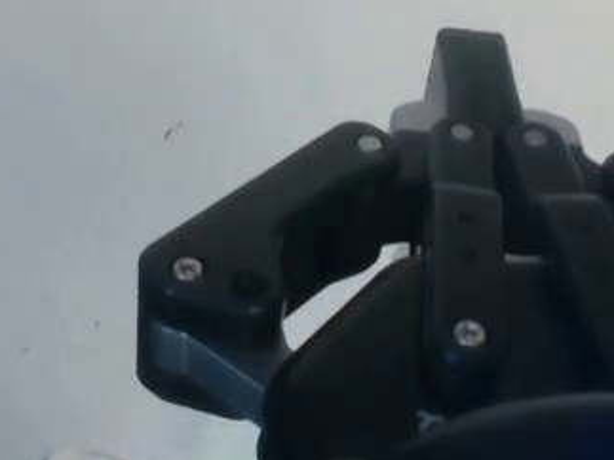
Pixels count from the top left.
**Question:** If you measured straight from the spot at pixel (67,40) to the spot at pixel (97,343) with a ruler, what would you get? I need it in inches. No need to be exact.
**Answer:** around 9 in

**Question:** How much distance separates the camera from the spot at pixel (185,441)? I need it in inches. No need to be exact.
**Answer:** around 33 in

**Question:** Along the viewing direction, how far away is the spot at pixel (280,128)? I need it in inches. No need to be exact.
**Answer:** around 26 in

